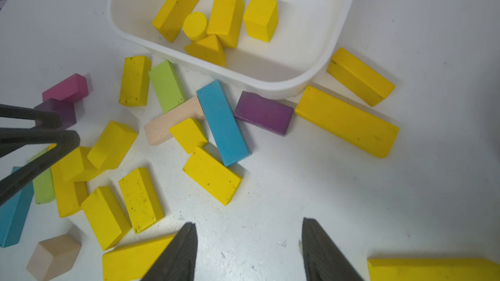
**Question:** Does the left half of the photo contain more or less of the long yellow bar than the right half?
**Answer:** less

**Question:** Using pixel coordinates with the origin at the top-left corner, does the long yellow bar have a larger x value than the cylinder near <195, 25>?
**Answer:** yes

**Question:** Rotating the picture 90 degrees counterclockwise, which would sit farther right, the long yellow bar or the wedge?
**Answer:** the long yellow bar

